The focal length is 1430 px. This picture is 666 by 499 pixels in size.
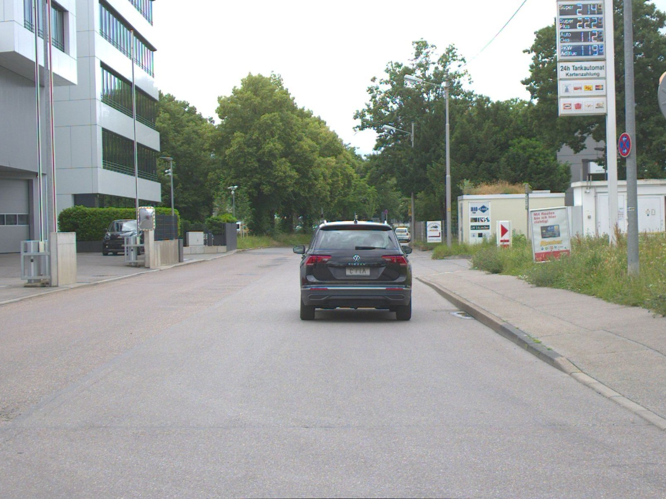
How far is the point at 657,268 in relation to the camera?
21758mm

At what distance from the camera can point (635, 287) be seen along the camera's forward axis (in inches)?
918

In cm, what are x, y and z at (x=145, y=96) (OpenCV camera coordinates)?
(-738, -598, 5609)

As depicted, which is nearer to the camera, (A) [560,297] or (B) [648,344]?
(B) [648,344]

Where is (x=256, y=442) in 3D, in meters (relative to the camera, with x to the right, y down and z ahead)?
(-0.53, 1.34, 9.96)

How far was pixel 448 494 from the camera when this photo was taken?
315 inches

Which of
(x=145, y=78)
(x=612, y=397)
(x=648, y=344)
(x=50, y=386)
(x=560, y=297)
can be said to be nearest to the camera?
(x=612, y=397)

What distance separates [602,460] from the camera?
30.1 ft

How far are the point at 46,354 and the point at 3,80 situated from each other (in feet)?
144

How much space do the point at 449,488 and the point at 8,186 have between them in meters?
60.4

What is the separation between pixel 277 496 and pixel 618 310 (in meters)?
14.0

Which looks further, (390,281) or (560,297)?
(560,297)

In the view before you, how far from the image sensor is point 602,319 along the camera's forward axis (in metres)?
19.7

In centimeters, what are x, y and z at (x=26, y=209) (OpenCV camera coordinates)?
(-1453, -189, 6766)

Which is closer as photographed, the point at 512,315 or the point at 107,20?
the point at 512,315

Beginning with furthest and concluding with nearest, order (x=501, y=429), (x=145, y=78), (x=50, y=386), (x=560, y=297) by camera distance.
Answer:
1. (x=145, y=78)
2. (x=560, y=297)
3. (x=50, y=386)
4. (x=501, y=429)

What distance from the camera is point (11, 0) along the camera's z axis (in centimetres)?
5606

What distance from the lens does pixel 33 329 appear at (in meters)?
21.1

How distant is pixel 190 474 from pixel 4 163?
171 feet

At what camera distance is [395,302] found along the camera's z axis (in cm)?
2198

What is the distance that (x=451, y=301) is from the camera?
28698 mm

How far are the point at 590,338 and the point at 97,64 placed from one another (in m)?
60.5

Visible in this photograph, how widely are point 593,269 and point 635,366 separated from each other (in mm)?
12811
